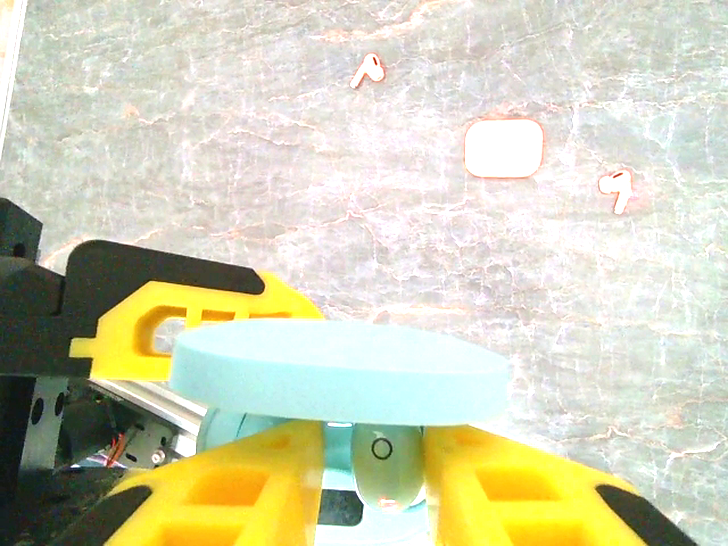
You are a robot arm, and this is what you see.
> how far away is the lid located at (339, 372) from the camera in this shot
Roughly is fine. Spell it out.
six centimetres
